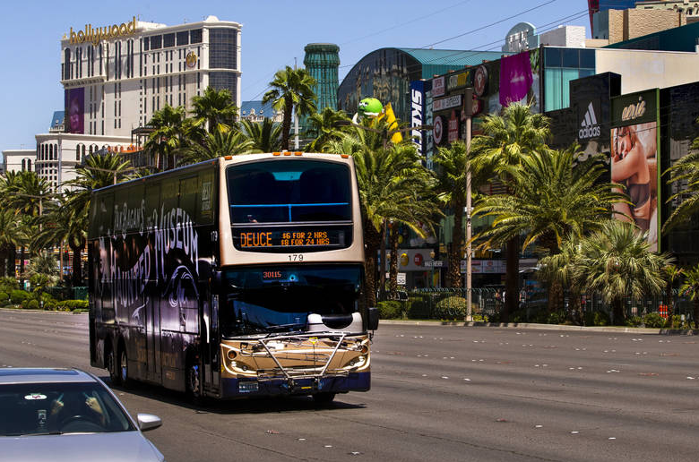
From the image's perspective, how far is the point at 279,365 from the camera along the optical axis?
17.3 m

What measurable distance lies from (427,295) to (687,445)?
4517 cm

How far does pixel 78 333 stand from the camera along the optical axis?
153ft

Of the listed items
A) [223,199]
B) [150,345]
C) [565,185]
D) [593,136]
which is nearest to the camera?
[223,199]

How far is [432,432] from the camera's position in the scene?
49.7 ft

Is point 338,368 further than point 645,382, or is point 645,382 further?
point 645,382

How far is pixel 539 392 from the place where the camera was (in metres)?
20.3

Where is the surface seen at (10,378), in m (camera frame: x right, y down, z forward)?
(-2.92, 1.27, 9.31)

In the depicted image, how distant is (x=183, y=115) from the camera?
69.7m

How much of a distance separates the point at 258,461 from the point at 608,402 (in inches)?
306

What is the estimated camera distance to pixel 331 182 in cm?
1794

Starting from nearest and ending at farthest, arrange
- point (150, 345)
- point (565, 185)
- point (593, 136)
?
point (150, 345), point (565, 185), point (593, 136)

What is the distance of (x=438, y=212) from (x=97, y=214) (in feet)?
125

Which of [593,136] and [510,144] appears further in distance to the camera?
[593,136]

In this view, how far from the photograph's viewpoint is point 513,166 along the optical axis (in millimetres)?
51963

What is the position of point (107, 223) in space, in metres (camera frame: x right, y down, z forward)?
(-5.23, -0.16, 23.33)

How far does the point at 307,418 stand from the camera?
17.1m

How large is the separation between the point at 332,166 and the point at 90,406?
378 inches

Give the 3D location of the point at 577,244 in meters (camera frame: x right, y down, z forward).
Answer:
(9.87, 0.60, 47.13)

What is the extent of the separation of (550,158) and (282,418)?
3485cm

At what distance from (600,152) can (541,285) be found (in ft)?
57.0

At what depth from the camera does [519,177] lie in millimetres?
49758

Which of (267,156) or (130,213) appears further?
(130,213)
